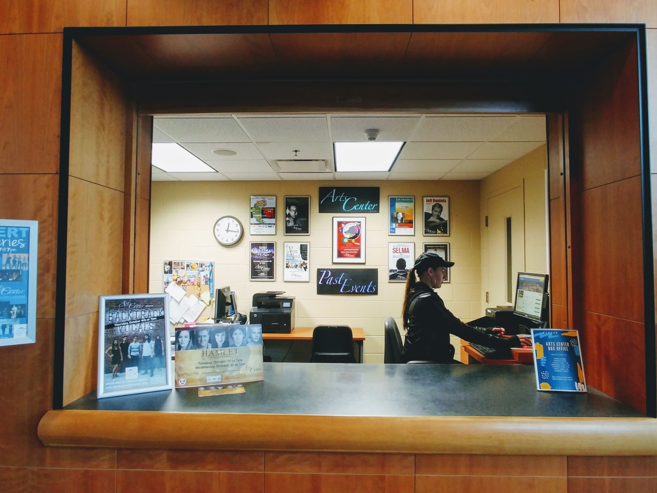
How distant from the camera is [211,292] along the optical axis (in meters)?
4.64

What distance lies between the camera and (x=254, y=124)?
274 centimetres

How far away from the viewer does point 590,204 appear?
5.23 ft

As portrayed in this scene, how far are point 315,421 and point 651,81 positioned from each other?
5.92ft

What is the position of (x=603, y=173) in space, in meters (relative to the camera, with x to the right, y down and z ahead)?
(1.18, -0.31, 1.52)

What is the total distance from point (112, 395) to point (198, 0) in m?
1.64

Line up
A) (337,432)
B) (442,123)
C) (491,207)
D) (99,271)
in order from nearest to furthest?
(337,432) < (99,271) < (442,123) < (491,207)

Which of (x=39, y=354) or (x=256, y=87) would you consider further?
(x=256, y=87)

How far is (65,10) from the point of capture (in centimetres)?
142

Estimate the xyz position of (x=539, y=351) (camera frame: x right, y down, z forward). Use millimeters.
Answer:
(936, 465, 1578)

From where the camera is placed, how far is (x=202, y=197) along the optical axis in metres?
4.72

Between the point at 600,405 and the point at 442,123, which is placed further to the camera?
the point at 442,123

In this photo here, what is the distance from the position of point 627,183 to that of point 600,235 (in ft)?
0.79

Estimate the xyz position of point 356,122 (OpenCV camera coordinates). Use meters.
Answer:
(0.21, -0.93, 2.67)

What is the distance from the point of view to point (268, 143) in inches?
126

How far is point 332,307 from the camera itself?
4633 millimetres

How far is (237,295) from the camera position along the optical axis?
15.3ft

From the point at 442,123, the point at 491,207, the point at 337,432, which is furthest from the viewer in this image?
the point at 491,207

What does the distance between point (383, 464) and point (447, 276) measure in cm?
351

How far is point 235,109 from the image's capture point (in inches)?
68.9

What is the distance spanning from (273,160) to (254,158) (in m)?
0.21

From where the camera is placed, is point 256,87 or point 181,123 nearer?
point 256,87

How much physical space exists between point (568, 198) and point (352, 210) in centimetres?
306
